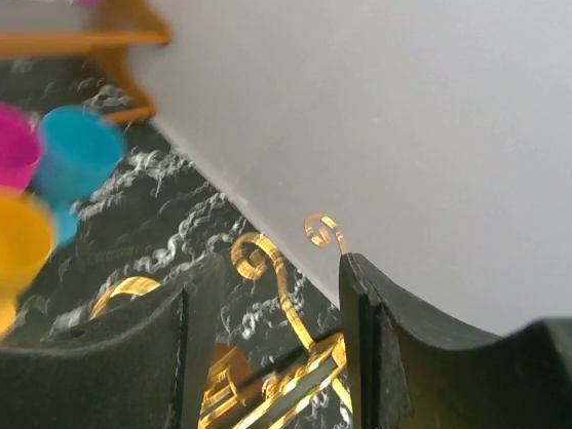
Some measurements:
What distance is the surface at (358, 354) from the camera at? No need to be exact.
From the lens, the surface at (358, 354) is about 10cm away.
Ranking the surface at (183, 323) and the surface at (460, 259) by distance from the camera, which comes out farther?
Given the surface at (183, 323) and the surface at (460, 259), the farther one from the lens is the surface at (460, 259).
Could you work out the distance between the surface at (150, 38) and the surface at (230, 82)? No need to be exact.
The segment joining the surface at (150, 38) and the surface at (230, 82) has a length of 14cm.
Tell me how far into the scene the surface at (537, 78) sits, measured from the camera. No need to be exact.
The scene depth at the surface at (537, 78) is 50cm.
